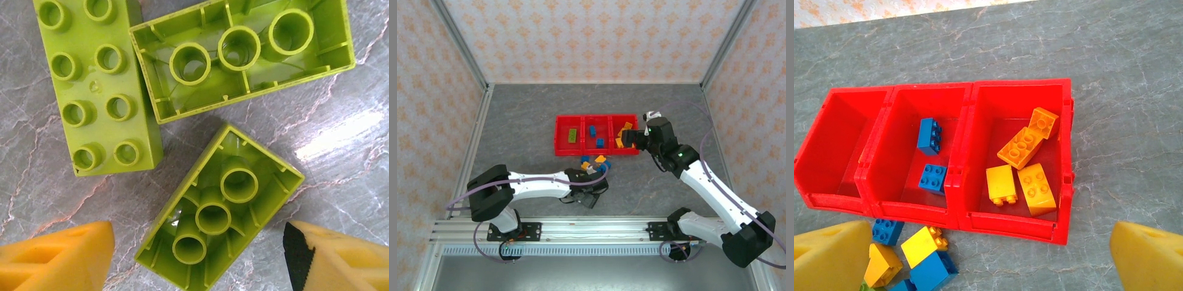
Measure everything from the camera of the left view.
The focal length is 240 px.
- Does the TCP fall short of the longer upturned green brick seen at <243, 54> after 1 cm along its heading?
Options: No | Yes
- Yes
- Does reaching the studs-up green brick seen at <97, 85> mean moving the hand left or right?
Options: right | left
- left
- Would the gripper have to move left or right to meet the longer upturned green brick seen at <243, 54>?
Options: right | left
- right
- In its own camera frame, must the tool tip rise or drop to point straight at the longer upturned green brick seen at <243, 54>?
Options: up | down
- up
